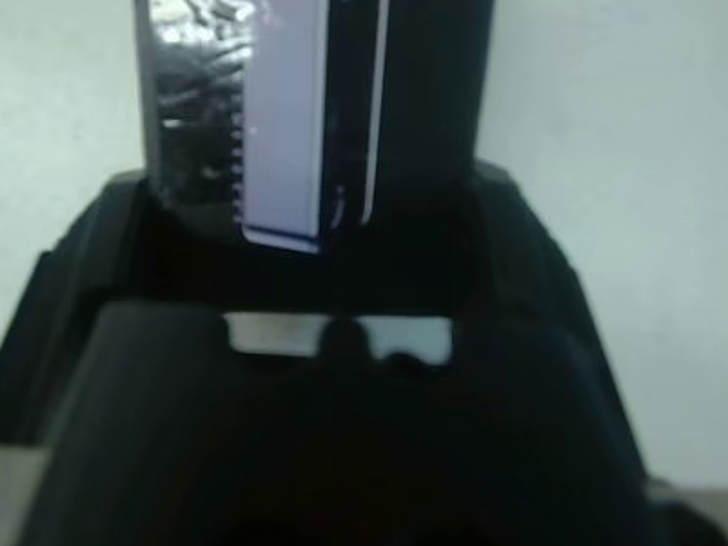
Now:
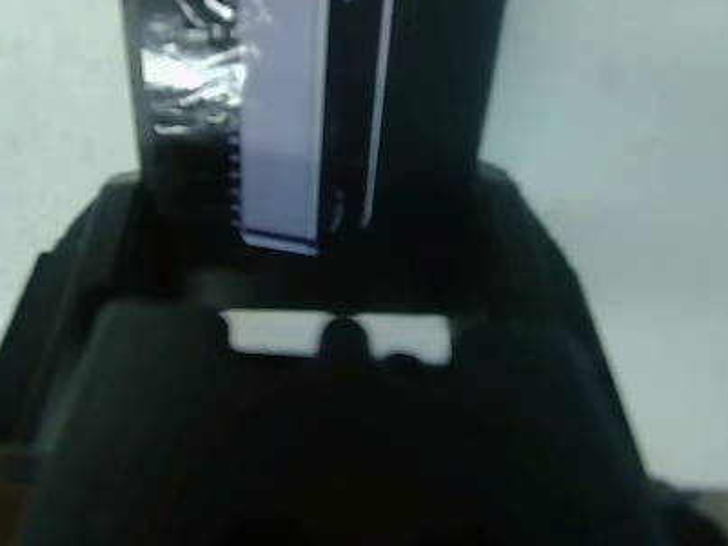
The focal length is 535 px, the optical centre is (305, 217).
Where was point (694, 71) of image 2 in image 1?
[633, 134]
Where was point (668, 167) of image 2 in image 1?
[621, 217]
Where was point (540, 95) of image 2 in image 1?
[500, 139]
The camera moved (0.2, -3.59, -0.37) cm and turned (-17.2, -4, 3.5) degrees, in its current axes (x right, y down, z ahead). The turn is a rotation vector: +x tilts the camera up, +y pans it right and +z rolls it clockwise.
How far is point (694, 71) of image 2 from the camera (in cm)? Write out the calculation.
In image 1: (633, 134)
Lens distortion: small
With the camera's turn undone = (633, 134) rotated by (17.2, 4, -3.5) degrees = (715, -79)
Parallax in y = -79 − 71 = -150 px
Pixels from centre = -79 − 217 = -296 px
Depth = (focal length × move down − pixels from centre × move ahead) ÷ parallax = (535 × (-3.59) − (-296) × (-0.37)) ÷ (-150) = (-1920.65 − 109.52) ÷ (-150) = -2030.17 ÷ (-150) = 13.5 cm
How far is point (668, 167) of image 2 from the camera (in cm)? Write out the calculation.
In image 1: (621, 217)
Lens distortion: small
With the camera's turn undone = (621, 217) rotated by (17.2, 4, -3.5) degrees = (687, 24)
Parallax in y = 24 − 167 = -143 px
Pixels from centre = 24 − 217 = -193 px
Depth = (focal length × move down − pixels from centre × move ahead) ÷ parallax = (535 × (-3.59) − (-193) × (-0.37)) ÷ (-143) = (-1920.65 − 71.41) ÷ (-143) = -1992.06 ÷ (-143) = 13.9 cm
